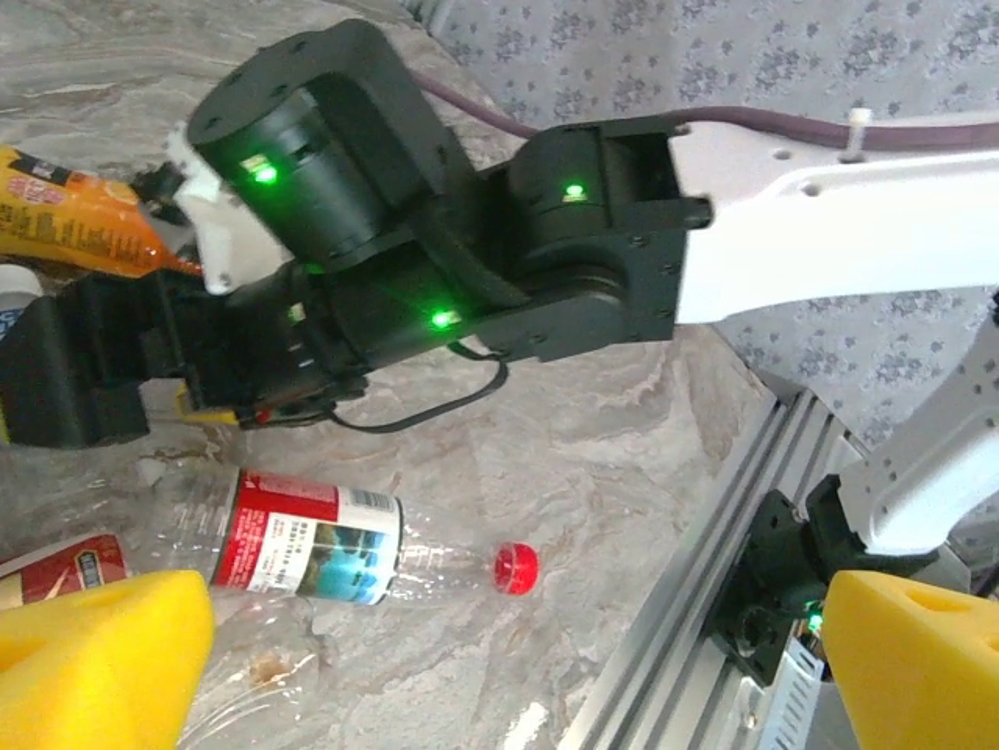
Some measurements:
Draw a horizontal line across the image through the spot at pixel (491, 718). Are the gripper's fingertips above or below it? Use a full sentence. In the image, the gripper's fingertips are above the spot at pixel (491, 718).
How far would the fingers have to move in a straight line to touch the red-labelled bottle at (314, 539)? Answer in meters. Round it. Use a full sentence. From the end effector fingertips to the red-labelled bottle at (314, 539) it is 0.25 m.
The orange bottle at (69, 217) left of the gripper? Yes
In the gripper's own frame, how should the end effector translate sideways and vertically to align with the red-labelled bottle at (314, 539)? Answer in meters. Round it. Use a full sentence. Aligning the claw with the red-labelled bottle at (314, 539) in the gripper frame takes 0.10 m to the left and 0.14 m down.
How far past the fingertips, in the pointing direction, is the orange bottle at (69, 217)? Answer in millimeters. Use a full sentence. The axial distance from the jaws to the orange bottle at (69, 217) is 287 mm.
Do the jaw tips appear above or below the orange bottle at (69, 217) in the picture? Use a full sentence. In the picture, the jaw tips are below the orange bottle at (69, 217).
